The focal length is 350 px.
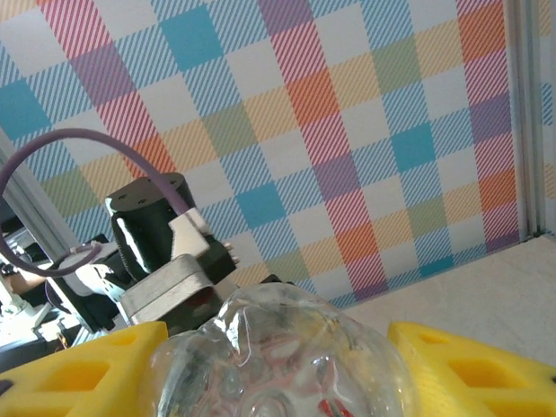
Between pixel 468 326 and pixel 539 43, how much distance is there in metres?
0.552

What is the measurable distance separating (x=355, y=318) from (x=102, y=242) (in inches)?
21.43

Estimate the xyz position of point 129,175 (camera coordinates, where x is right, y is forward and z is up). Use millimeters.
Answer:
(-298, 704, 66)

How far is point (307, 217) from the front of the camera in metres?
0.788

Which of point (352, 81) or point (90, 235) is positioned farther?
point (90, 235)

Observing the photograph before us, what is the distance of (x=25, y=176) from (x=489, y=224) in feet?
3.380

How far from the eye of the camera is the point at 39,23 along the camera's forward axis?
0.588 meters

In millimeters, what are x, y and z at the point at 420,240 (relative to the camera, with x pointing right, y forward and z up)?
(343, 850, -77)

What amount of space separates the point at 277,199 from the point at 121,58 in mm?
399

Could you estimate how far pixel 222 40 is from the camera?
63.2 cm

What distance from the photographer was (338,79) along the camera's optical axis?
68.1 centimetres

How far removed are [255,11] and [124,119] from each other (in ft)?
1.023

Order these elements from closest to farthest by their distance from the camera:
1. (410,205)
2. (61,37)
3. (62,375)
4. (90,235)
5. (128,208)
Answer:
(62,375)
(128,208)
(61,37)
(90,235)
(410,205)

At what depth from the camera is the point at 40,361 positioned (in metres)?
0.069

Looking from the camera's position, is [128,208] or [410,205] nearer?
[128,208]

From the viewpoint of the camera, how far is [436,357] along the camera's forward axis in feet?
0.230

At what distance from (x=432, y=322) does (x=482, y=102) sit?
46.5cm

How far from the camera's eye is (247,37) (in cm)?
63.4

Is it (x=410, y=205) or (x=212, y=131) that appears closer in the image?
(x=212, y=131)

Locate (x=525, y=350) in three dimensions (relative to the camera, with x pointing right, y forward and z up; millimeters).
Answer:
(418, 597, -239)

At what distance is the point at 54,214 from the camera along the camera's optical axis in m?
0.715

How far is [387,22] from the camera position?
65.2 centimetres

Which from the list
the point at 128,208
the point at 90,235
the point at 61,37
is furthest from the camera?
the point at 90,235
